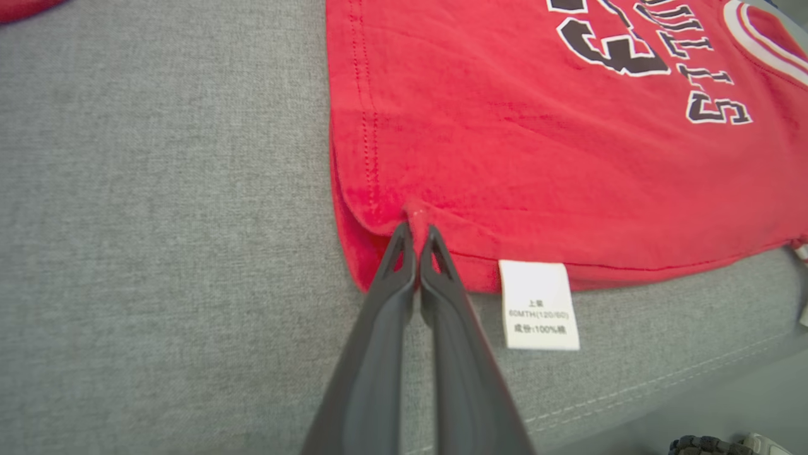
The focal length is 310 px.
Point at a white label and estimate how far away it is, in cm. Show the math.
Pixel: (540, 323)
Endpoints: (536, 262), (542, 349)
Size in pixels = sqrt((542 - 536)**2 + (349 - 262)**2) = 87 px
Actual size ~ 3.4 cm
Depth = focal length * actual size / size in pixels = 310 * 3.4 / 87 = 12.1 cm
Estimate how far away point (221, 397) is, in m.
0.10
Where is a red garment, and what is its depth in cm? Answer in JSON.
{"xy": [576, 130], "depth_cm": 15.8}
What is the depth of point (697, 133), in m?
0.18
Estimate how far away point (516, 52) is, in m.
0.17
